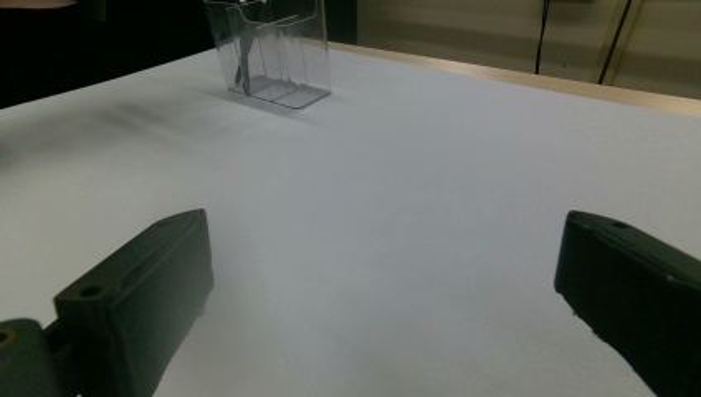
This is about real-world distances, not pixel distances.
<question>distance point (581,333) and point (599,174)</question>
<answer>5.6 in</answer>
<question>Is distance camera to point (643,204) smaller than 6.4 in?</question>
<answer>nope</answer>
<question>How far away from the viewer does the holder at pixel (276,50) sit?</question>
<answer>13.8 in</answer>
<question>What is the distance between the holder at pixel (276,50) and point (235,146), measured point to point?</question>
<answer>4.1 in</answer>
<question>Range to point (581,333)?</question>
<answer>6.4 in</answer>
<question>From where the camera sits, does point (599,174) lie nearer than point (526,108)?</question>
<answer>yep</answer>
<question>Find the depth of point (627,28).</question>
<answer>44.4 in</answer>
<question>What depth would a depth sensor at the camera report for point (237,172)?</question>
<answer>11.5 in</answer>
